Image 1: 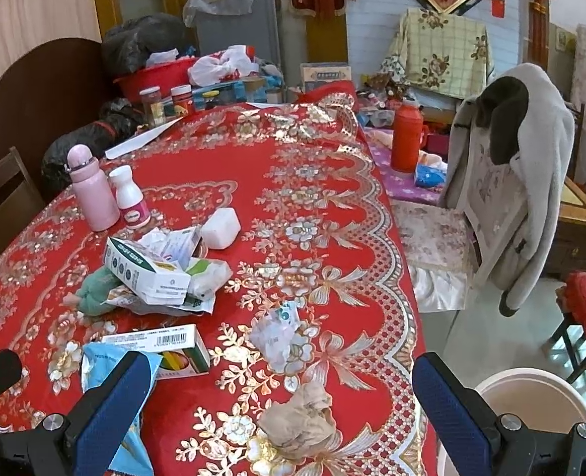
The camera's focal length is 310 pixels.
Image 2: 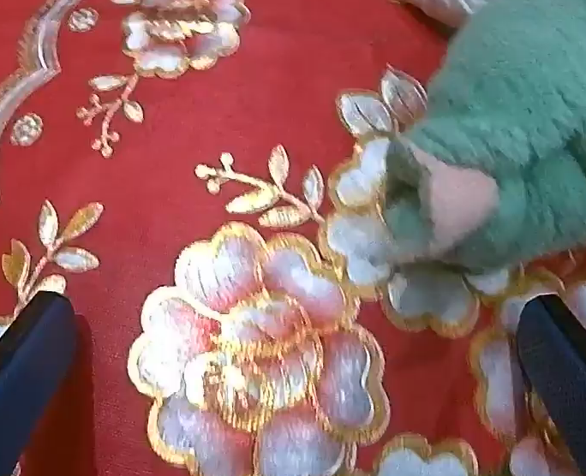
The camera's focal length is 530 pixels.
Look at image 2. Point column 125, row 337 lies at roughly 10.3 cm from the camera.
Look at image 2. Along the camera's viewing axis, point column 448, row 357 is 10.1 cm out.
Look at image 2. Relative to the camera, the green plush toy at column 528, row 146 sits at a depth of 7.5 cm.
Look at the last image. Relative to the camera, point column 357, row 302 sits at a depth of 10.6 cm.
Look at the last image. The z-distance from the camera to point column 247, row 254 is 11.1 cm.
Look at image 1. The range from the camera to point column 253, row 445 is 21.8 cm.
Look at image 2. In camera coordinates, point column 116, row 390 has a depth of 9.8 cm.
